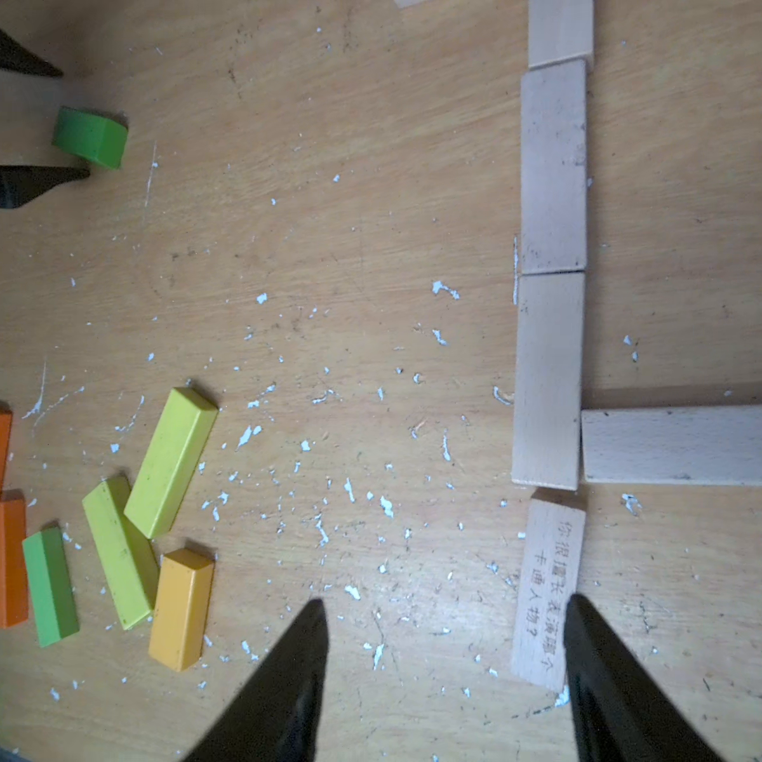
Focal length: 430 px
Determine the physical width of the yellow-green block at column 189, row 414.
3.3 centimeters
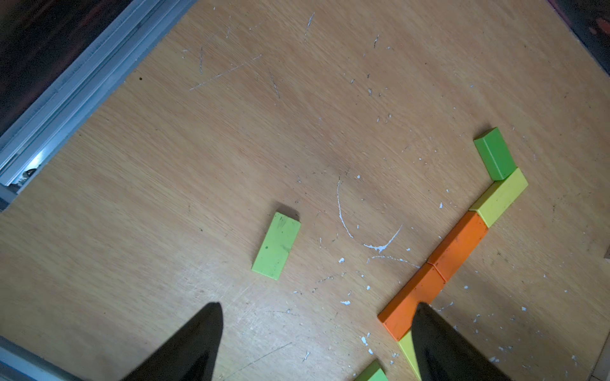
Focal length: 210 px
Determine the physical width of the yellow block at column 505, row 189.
3.4 centimeters
